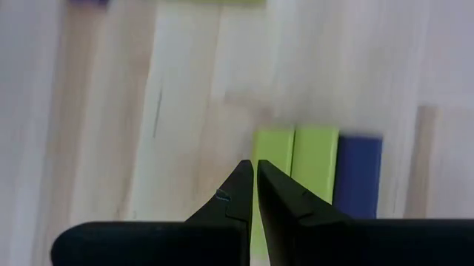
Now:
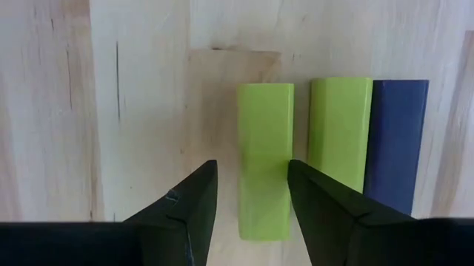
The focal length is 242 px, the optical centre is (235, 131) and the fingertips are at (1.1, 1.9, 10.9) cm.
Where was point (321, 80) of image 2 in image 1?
[299, 131]
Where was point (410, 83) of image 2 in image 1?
[367, 141]
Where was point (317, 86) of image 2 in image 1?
[297, 134]
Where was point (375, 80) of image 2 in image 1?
[340, 136]
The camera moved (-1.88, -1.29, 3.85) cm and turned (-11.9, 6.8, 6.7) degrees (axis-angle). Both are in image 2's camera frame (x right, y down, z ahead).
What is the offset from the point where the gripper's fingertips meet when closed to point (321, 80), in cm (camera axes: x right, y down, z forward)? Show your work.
Same point in image 1: (299, 131)
Lens distortion: small
Without the rotation = (299, 131) rotated by (11.9, -6.8, -6.7) degrees = (267, 75)
Disparity in x = 267 - 321 = -54 px
Pixels from centre = 267 - 235 = 32 px
Depth = (focal length × move right - pixels from centre × move ahead) / disparity = (242 × (-1.88) - 32 × 3.85) / (-54) = (-454.96 - 123.2) / (-54) = -578.16 / (-54) = 10.7 cm
Right of the camera = (x - centre x) × depth / focal length = (321 - 235) × 10.7 / 242 = 3.8 cm
Down from the camera = (y - centre y) × depth / focal length = (80 - 131) × 10.7 / 242 = -2.3 cm
Offset = (right, down, depth) - fingertips = (3.8, -2.3, 10.7) - (1.1, 1.9, 10.9) = (2.7, -4.2, -0.2) cm
If I closed now, would that point be between the fingertips? no
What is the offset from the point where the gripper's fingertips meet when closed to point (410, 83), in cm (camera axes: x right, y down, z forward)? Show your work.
Same point in image 1: (367, 141)
Lens distortion: small
Without the rotation = (367, 141) rotated by (11.9, -6.8, -6.7) degrees = (331, 78)
Disparity in x = 331 - 410 = -79 px
Pixels from centre = 331 - 235 = 96 px
Depth = (focal length × move right - pixels from centre × move ahead) / disparity = (242 × (-1.88) - 96 × 3.85) / (-79) = (-454.96 - 369.6) / (-79) = -824.56 / (-79) = 10.4 cm
Right of the camera = (x - centre x) × depth / focal length = (410 - 235) × 10.4 / 242 = 7.5 cm
Down from the camera = (y - centre y) × depth / focal length = (83 - 131) × 10.4 / 242 = -2.1 cm
Offset = (right, down, depth) - fingertips = (7.5, -2.1, 10.4) - (1.1, 1.9, 10.9) = (6.4, -4.0, -0.5) cm
If I closed now, would that point be between the fingertips? no
